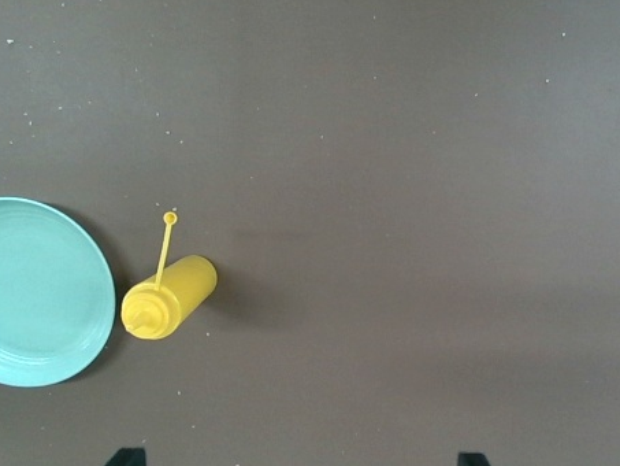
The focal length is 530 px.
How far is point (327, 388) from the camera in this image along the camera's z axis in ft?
1.883

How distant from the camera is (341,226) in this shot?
55.2cm

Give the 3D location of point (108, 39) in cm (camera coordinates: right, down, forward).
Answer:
(-19.6, -18.9, 54.4)

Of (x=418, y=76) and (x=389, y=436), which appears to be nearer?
(x=418, y=76)

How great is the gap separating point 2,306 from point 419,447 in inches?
18.88

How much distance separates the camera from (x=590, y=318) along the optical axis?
1.809ft

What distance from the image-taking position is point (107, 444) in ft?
1.951

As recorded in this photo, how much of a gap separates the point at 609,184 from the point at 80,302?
1.866 feet

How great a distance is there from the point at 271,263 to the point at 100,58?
0.264 metres

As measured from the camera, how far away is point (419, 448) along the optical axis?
0.577 meters

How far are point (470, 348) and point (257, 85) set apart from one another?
35.4 cm

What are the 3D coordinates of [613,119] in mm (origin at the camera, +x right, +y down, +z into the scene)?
(310, -115, 528)

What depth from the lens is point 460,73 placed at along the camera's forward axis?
531 millimetres

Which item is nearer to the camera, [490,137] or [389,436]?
[490,137]

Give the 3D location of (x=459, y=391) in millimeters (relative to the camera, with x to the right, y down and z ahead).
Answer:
(166, 175, 567)

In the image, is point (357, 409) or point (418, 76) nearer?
point (418, 76)

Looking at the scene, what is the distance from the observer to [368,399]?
0.573 meters

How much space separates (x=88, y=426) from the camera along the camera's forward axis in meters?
0.594

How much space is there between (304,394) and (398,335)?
0.404 feet

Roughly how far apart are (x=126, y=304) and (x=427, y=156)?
0.319 m

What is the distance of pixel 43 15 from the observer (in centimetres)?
54.5
